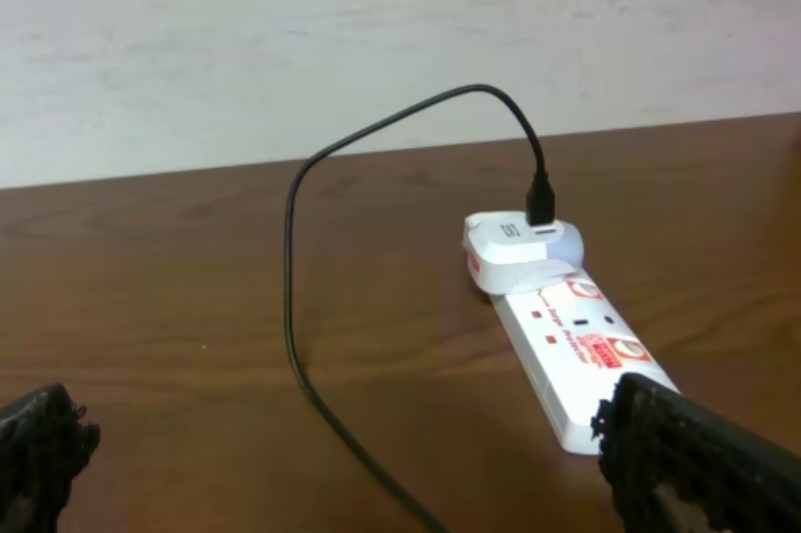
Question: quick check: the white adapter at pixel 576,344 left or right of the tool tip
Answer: right

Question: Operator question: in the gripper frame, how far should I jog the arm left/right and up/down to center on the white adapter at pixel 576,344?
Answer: right by 13.5 cm, down by 10.5 cm

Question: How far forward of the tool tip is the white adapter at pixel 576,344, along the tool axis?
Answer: about 17.0 cm

